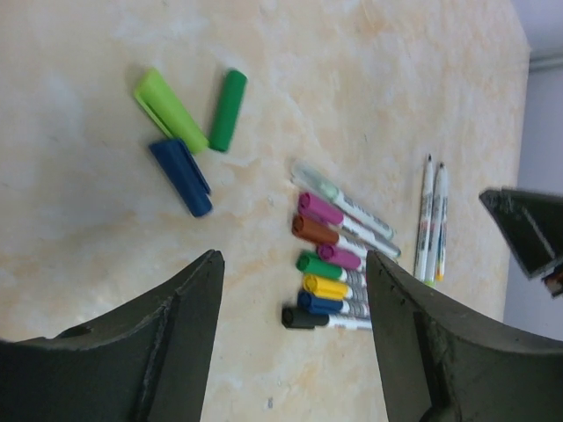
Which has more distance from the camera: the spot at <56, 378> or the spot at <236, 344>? The spot at <236, 344>
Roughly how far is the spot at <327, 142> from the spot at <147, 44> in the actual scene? ~5.4in
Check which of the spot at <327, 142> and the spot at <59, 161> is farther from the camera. The spot at <327, 142>
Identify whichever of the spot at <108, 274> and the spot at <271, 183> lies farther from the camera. The spot at <271, 183>
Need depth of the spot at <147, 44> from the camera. ~6.7in
